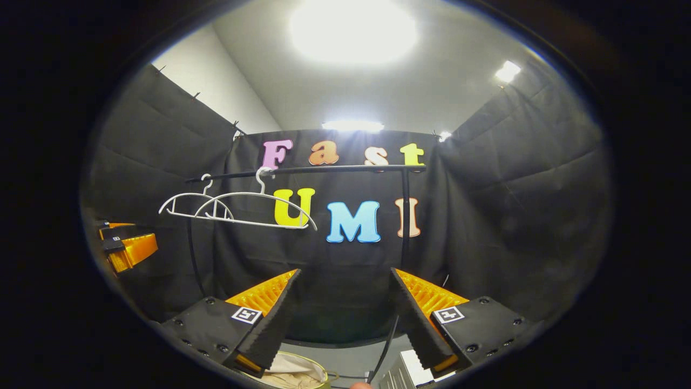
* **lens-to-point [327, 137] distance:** 129.9 centimetres
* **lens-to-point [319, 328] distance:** 81.6 centimetres
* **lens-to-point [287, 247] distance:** 99.4 centimetres
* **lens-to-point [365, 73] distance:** 165.3 centimetres
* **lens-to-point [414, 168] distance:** 42.3 centimetres
